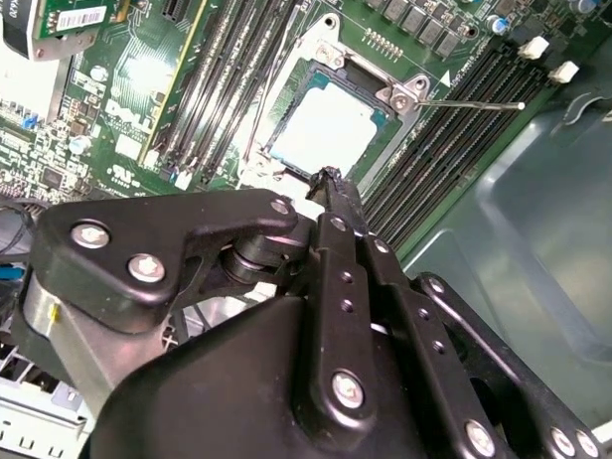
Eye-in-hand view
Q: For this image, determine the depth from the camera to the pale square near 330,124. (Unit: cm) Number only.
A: 21.0
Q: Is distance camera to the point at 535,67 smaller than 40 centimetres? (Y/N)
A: Y.
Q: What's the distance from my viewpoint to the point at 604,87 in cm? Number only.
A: 17.9
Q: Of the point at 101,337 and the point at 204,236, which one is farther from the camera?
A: point at 204,236
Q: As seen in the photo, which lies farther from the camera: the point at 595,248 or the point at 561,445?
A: point at 595,248
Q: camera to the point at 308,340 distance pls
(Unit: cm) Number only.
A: 7.4
